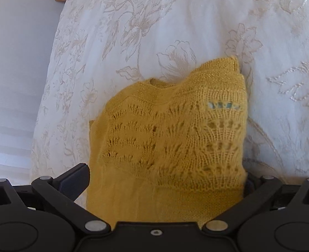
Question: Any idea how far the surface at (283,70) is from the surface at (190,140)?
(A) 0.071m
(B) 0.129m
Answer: (A)

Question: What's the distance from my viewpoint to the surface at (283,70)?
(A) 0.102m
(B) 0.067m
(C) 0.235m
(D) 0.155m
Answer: (A)

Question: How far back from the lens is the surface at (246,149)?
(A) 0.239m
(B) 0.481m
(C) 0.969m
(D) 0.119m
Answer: (D)

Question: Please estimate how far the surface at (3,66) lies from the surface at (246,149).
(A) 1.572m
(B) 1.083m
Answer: (A)

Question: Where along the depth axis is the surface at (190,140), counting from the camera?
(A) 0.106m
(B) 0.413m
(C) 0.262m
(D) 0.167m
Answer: (A)

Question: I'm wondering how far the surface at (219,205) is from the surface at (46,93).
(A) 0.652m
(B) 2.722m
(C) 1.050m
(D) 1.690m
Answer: (A)

